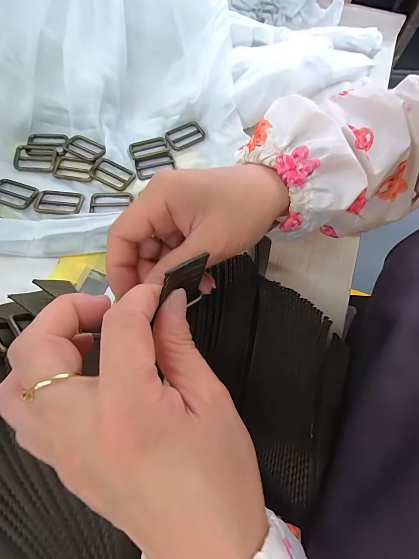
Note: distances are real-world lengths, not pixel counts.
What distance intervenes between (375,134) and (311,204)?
0.311ft

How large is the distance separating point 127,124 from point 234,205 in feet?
0.820

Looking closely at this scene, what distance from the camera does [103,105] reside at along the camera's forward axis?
31.4cm

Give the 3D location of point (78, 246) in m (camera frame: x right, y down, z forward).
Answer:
(-0.123, -0.030, 0.260)

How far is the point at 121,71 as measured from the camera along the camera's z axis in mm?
312

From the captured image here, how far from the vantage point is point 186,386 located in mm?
113

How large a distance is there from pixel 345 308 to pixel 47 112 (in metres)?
0.378

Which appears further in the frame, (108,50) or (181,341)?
(108,50)

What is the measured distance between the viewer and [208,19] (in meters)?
0.306

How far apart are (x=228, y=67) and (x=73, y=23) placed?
163 millimetres

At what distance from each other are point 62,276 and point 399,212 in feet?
1.019

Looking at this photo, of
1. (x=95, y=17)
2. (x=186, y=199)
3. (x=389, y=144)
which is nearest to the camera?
(x=186, y=199)

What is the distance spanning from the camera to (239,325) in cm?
22.0

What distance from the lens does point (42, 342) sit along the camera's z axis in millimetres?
99

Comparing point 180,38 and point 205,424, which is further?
point 180,38

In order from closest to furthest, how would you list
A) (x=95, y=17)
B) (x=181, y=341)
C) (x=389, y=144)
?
(x=181, y=341) < (x=389, y=144) < (x=95, y=17)

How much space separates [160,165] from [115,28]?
0.521 feet

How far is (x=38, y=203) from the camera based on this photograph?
0.278 meters

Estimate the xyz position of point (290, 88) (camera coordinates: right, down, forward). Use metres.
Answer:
(0.089, -0.208, 0.302)

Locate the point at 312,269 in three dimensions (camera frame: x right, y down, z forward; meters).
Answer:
(0.101, -0.010, 0.272)

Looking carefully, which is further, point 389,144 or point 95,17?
point 95,17

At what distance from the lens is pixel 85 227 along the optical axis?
0.256 m

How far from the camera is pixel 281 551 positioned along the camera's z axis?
96 millimetres
